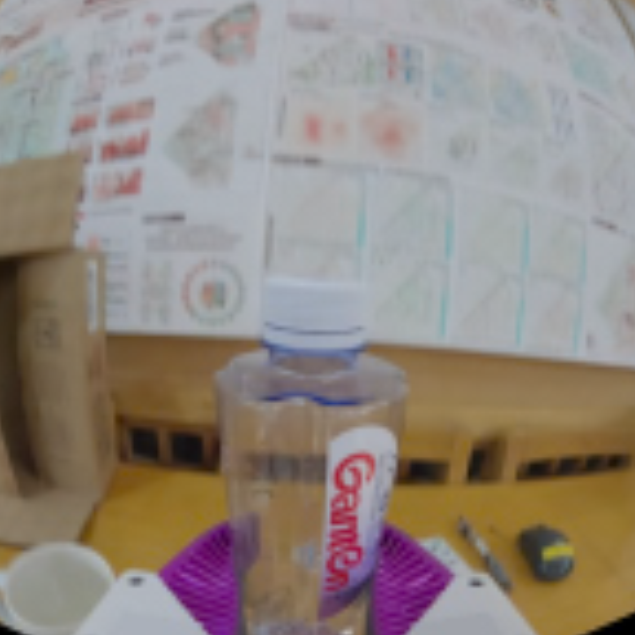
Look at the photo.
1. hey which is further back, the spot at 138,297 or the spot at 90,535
the spot at 138,297
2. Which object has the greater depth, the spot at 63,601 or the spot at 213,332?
the spot at 213,332
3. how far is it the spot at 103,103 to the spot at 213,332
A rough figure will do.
approximately 42 centimetres
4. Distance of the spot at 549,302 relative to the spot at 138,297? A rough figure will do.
approximately 60 centimetres
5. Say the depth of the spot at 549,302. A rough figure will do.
approximately 51 centimetres
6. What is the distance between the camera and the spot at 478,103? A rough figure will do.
approximately 48 centimetres
